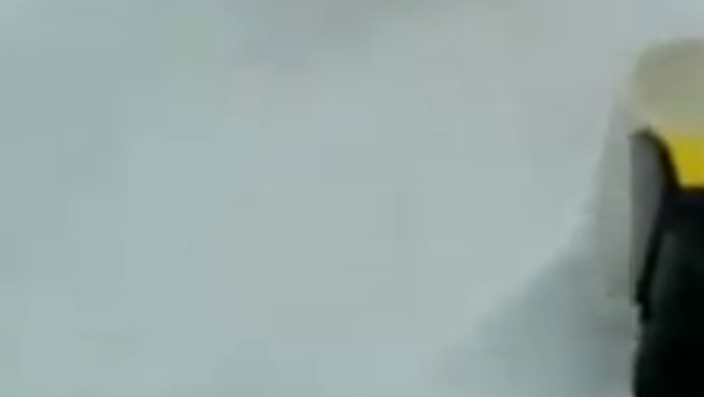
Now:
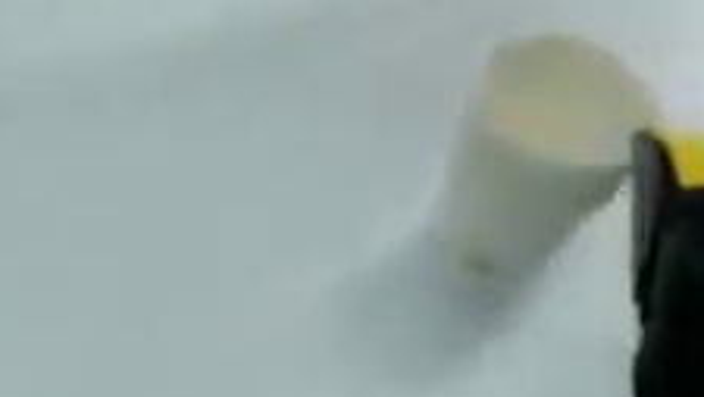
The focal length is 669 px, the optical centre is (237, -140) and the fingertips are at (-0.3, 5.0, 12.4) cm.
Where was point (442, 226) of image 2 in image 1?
[578, 252]
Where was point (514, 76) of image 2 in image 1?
[654, 85]
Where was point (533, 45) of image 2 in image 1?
[671, 52]
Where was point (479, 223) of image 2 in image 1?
[624, 244]
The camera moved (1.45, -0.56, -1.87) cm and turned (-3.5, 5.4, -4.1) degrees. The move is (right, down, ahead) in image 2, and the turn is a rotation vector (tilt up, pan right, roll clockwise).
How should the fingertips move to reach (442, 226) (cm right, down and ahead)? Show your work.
Match in image 1: (578, 252)
Lens distortion: too large to triangulate
Depth by eye ~ 24.5 cm
Right of the camera ~ 8.8 cm
Down from the camera ~ 15.7 cm
From the fingertips = (right, down, depth) - fingertips = (8.8, 15.7, 24.5) - (-0.3, 5.0, 12.4) = (9.1, 10.7, 12.1) cm
Between the fingers? no
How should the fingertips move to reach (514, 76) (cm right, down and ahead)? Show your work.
Match in image 1: (654, 85)
Lens distortion: too large to triangulate
Depth by eye ~ 22.6 cm
Right of the camera ~ 10.4 cm
Down from the camera ~ 8.1 cm
From the fingertips = (right, down, depth) - fingertips = (10.4, 8.1, 22.6) - (-0.3, 5.0, 12.4) = (10.7, 3.1, 10.2) cm
Between the fingers? no
